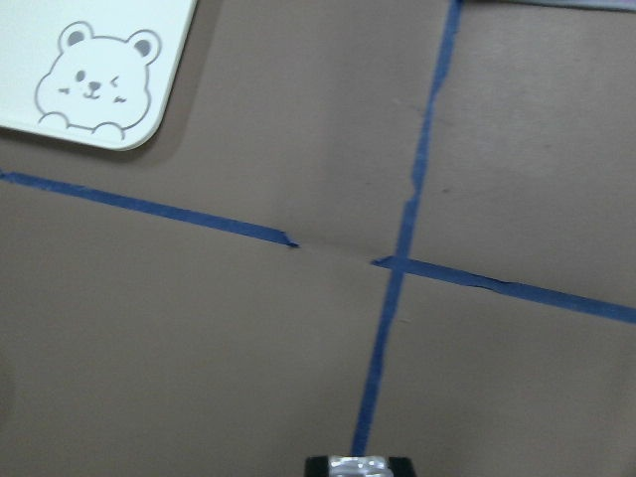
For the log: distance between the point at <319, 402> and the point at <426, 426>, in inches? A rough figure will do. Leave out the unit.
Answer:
3
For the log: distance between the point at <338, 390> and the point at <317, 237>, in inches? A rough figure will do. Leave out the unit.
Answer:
4
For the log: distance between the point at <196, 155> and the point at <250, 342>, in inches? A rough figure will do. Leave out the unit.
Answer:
6
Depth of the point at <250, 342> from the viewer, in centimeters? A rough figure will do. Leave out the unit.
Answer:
33
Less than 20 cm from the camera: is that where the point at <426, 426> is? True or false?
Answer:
false
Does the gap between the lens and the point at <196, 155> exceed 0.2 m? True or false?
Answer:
true
